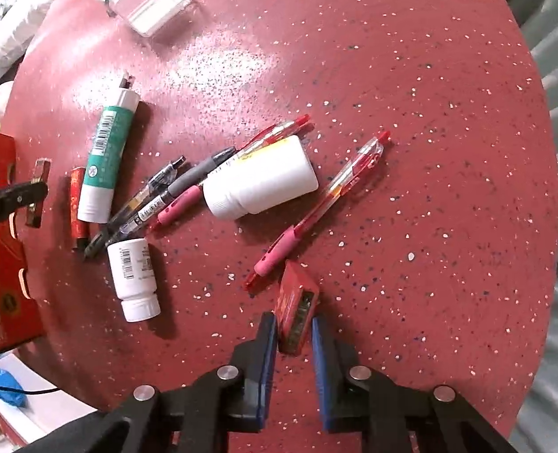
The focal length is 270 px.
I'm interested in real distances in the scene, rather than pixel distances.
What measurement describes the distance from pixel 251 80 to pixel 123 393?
0.35 meters

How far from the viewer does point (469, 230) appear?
18.3 cm

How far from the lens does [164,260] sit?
22.3cm

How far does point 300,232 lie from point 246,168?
5.9 centimetres

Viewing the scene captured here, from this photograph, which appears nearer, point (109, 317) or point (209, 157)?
point (209, 157)

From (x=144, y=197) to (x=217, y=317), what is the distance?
0.396ft

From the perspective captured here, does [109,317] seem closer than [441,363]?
No

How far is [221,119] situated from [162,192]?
7.8 centimetres

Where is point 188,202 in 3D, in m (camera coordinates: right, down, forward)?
(-0.072, -0.019, 0.208)

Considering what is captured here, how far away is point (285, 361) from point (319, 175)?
0.500 feet

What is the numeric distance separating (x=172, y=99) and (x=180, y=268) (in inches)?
6.13

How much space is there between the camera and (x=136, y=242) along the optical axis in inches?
7.91

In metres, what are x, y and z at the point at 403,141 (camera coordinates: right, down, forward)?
(0.097, -0.069, 0.193)

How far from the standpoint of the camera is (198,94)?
22.1cm

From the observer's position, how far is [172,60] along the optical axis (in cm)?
22.7

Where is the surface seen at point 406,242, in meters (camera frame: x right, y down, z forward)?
(0.096, 0.011, 0.192)

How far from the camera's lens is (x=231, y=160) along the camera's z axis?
0.20 metres

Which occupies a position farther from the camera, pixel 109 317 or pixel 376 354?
pixel 109 317

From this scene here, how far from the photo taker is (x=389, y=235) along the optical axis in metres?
0.19

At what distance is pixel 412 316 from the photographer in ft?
0.62

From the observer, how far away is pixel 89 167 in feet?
0.65
